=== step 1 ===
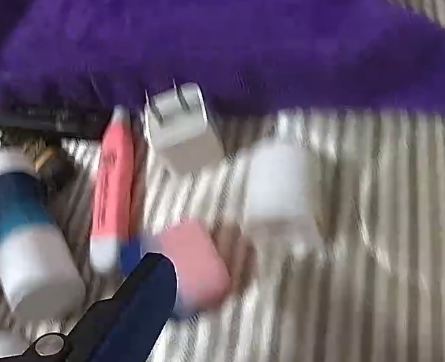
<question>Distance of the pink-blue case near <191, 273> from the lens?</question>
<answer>146mm, roughly.</answer>
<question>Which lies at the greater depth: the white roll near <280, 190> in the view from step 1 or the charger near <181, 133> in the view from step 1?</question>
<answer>The charger, it's more distant.</answer>
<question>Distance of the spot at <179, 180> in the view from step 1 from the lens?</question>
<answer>I'd say 190mm.</answer>
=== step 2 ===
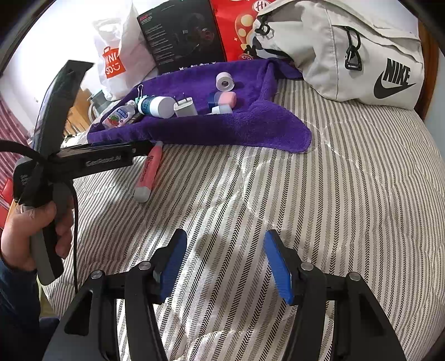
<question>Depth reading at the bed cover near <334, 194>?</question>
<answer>125mm from the camera.</answer>
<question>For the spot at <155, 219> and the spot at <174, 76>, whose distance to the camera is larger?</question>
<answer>My answer is the spot at <174, 76>.</answer>
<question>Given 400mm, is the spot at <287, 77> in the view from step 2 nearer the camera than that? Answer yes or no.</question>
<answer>yes</answer>
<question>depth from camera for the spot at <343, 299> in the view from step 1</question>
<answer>About 140mm.</answer>
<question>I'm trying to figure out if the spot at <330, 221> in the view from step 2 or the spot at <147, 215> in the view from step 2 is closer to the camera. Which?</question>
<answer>The spot at <330, 221> in the view from step 2, by the look of it.</answer>
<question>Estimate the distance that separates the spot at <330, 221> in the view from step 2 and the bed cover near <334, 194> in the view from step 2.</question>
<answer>My estimate is 25mm.</answer>
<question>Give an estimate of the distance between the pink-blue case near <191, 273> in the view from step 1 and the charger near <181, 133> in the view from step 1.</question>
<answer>approx 56mm</answer>
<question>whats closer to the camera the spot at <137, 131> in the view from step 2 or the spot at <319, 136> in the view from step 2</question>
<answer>That's the spot at <319, 136> in the view from step 2.</answer>
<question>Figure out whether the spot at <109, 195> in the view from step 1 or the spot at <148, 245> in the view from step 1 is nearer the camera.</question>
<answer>Pretty sure it's the spot at <148, 245> in the view from step 1.</answer>
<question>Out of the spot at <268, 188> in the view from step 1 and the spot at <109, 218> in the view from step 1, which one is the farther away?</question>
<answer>The spot at <109, 218> in the view from step 1 sits farther back.</answer>
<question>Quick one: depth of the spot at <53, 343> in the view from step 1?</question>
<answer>Depth: 79mm.</answer>
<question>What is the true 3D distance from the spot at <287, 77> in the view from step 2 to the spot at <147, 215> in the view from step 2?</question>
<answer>Roughly 311mm in a straight line.</answer>
